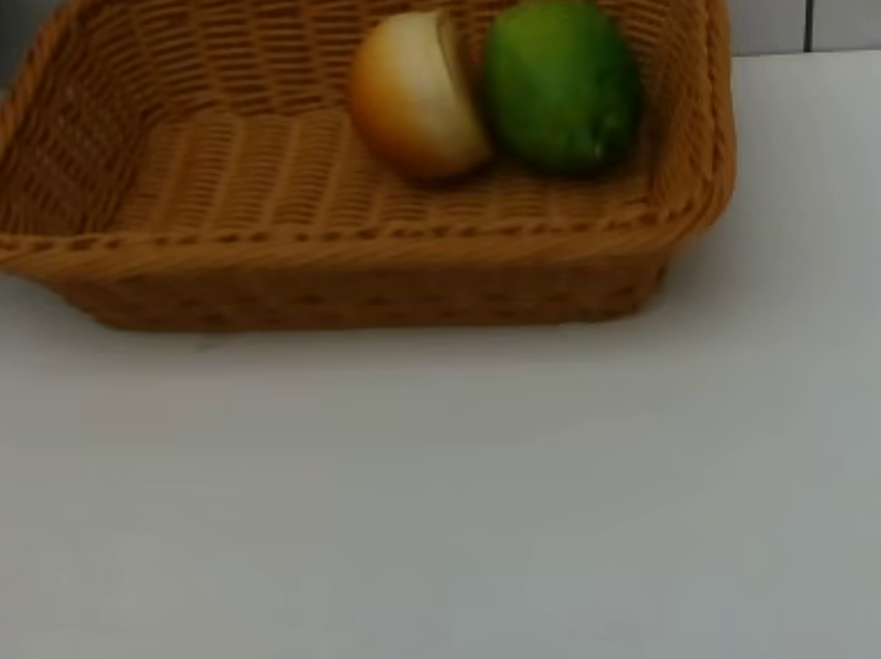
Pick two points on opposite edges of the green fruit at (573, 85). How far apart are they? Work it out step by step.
True span ~ 6.4 cm
Edge pixels: (482, 85), (640, 85)
Span in the image = 640 - 482 = 158 px
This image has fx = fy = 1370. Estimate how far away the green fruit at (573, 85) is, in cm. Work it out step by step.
Depth = focal length * true span / span in the image = 1370 * 6.4 / 158 = 55.5 cm
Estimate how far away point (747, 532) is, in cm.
46.4
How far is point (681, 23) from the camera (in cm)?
59.6
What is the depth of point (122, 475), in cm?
50.7
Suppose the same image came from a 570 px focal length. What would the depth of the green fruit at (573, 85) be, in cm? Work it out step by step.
Depth = focal length * true span / span in the image = 570 * 6.4 / 158 = 23.1 cm
